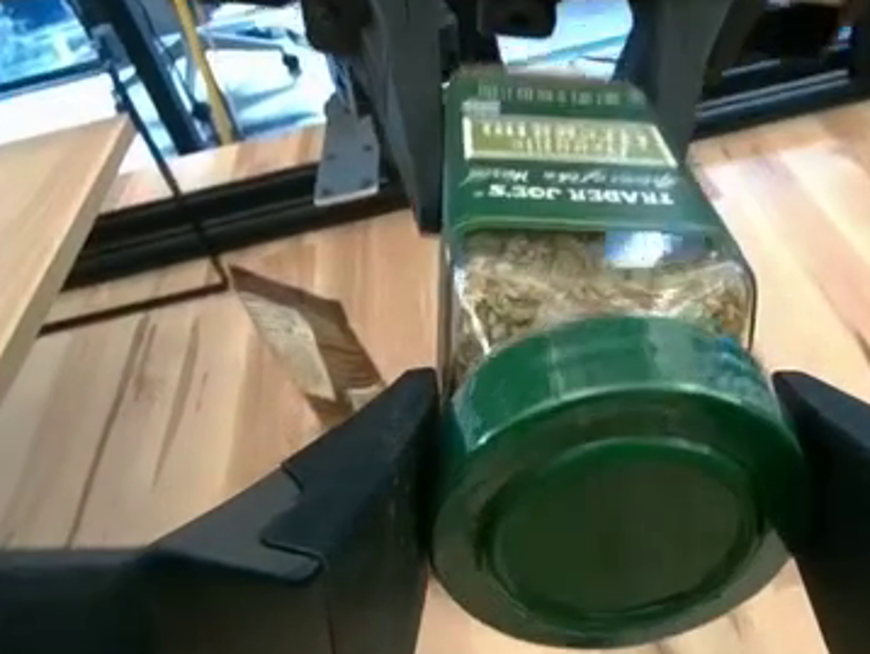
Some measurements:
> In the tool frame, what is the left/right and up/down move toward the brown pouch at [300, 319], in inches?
left: 4.4, down: 3.5
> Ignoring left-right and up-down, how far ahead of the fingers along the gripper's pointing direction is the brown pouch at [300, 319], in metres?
0.246
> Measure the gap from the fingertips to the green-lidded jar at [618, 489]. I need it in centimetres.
2.4
